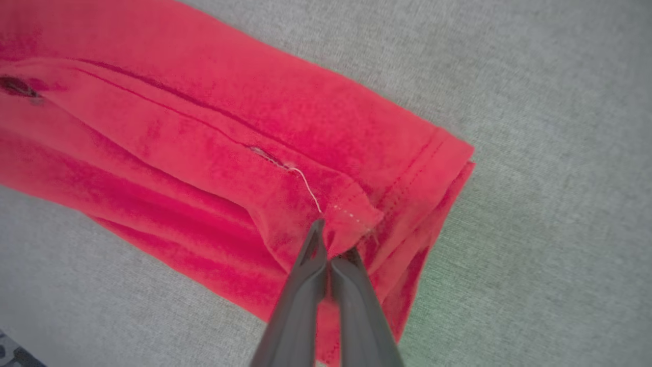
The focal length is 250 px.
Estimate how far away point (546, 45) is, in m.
0.12
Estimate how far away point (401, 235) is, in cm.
10.5
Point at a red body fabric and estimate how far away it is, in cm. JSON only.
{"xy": [173, 97], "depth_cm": 11.8}
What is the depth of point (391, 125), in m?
0.11
